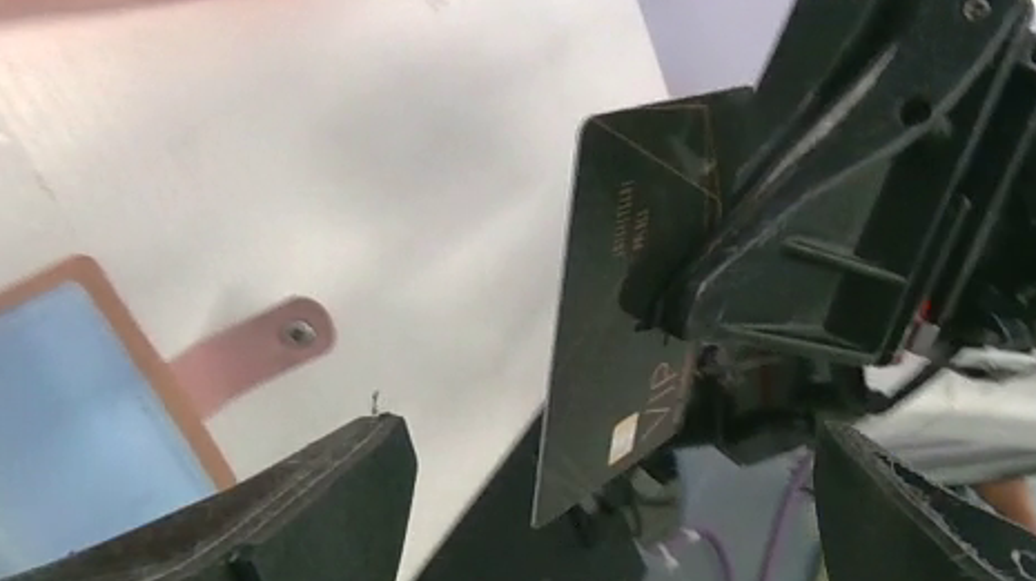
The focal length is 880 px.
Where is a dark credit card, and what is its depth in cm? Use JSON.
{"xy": [656, 170], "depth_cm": 16.4}
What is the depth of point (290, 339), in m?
0.286
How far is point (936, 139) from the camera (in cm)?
21.4
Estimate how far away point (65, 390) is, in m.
0.238
